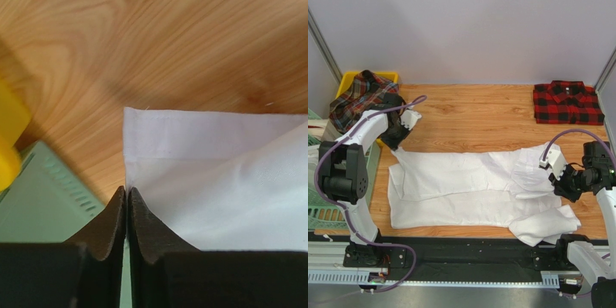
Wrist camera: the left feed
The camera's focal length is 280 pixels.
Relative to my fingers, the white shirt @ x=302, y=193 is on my right.
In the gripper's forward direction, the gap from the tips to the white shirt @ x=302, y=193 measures 0.019 metres.
